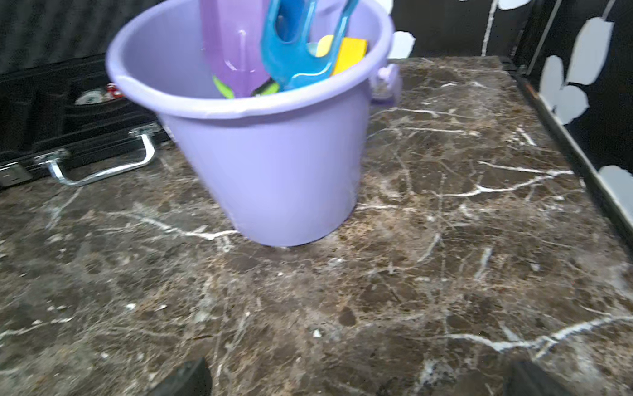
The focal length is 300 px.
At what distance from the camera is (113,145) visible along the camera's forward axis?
17.15 inches

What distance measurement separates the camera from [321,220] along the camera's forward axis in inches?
11.88

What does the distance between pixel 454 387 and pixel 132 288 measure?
0.305 meters

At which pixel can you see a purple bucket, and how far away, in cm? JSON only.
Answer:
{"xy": [280, 163], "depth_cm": 22.6}

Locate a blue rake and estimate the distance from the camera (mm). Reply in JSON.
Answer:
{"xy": [289, 40], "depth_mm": 312}

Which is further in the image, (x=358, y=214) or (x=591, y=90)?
(x=591, y=90)

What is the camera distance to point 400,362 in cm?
24.8

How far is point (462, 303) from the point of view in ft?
0.887

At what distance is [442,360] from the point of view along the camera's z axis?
244mm

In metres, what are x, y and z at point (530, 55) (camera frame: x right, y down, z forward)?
(0.423, -0.262, 0.552)

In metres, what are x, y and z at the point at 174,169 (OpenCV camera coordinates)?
(-0.181, -0.035, 0.424)

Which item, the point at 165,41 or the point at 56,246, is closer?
the point at 165,41

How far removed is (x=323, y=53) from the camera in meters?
0.306

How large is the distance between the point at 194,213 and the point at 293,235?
0.136 m

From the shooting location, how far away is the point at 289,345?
0.268 m

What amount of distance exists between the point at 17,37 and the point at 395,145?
58.0cm

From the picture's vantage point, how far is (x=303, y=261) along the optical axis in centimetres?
31.7

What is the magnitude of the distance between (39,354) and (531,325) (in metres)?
0.428

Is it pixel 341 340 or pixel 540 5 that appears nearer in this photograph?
pixel 341 340
